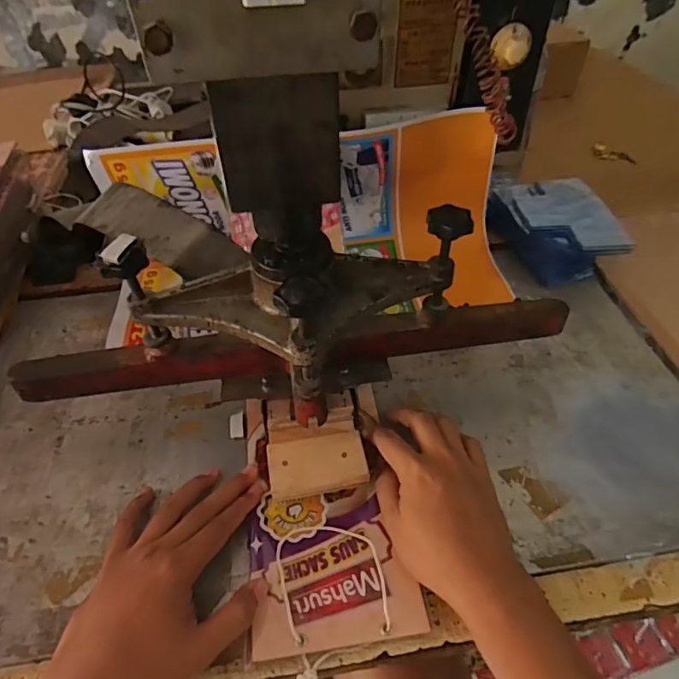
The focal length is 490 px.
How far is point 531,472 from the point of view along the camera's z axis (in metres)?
0.426

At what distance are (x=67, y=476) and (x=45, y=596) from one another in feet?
0.329

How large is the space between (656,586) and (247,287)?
382 millimetres

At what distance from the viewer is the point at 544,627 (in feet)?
1.046

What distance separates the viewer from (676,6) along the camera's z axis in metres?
1.592

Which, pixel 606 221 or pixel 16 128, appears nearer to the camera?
pixel 606 221

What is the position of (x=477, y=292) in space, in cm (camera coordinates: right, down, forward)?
(19.1, -6.4, 67.4)

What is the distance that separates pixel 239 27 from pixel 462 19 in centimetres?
35.5

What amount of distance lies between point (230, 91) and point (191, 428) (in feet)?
1.031

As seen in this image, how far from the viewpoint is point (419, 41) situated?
50.4cm

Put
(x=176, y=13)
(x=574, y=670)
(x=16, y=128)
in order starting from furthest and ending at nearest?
(x=16, y=128) → (x=574, y=670) → (x=176, y=13)

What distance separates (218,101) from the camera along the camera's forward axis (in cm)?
25.8

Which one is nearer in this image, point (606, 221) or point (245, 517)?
point (245, 517)

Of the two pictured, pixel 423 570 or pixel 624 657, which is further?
pixel 624 657

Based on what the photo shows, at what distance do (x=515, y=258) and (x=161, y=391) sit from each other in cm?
46.3

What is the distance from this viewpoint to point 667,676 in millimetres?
1074

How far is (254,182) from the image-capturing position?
11.64 inches

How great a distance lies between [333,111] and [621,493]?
377 millimetres

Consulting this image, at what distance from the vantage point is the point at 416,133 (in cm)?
57.9

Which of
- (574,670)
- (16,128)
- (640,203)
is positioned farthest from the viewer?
(16,128)

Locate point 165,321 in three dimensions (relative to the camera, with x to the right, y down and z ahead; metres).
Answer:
(-0.135, -0.014, 0.379)

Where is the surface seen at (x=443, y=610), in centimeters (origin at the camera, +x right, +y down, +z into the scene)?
(7.6, 19.8, 35.7)

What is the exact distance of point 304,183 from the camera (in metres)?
0.303
